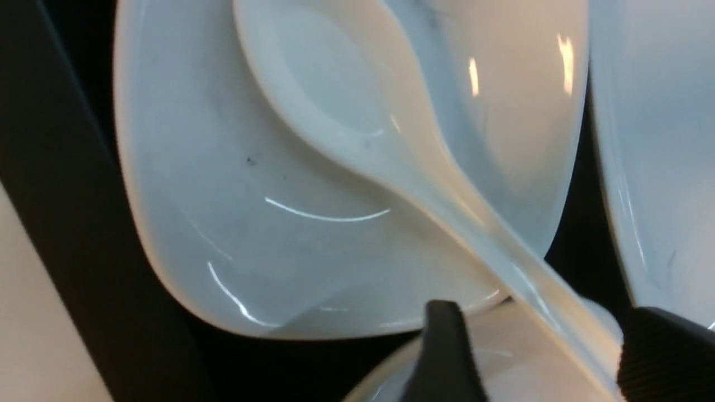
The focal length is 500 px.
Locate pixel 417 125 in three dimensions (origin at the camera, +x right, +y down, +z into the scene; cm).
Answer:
(1.7, -2.5, 15.1)

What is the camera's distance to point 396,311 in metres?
0.155

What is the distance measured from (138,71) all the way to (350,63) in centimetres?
5.6

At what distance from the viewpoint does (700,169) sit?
0.602ft

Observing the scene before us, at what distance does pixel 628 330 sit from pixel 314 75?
0.102 m

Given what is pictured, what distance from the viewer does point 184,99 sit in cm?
13.4

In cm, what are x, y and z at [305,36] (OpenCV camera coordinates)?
(-1.5, -4.7, 13.8)

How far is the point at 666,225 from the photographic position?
18.5 cm

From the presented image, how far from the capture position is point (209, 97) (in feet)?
0.449

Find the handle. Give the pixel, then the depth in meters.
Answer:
(553, 304), 0.166 meters

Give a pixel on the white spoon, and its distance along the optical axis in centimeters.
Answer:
(358,111), 14.7 centimeters

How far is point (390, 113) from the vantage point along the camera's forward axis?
0.149 m

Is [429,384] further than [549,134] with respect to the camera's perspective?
No

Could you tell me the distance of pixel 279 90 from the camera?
139mm

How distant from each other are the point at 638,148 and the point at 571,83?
0.041 m

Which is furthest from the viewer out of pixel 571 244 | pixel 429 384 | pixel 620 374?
pixel 571 244

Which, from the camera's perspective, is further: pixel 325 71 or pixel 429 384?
pixel 325 71

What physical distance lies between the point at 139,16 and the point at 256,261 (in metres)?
0.070

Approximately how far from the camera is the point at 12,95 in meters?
0.122
